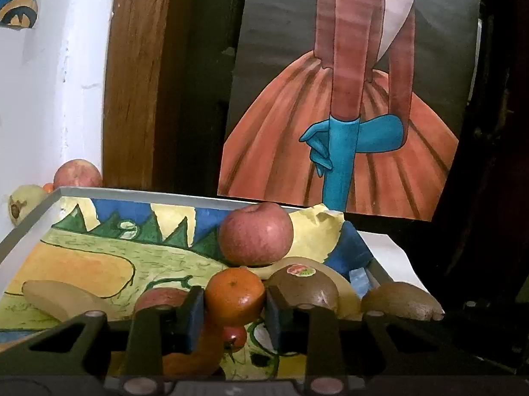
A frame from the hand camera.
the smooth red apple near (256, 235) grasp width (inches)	3
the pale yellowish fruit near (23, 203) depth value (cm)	30
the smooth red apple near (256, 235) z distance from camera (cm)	29
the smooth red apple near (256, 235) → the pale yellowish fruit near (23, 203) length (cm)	26
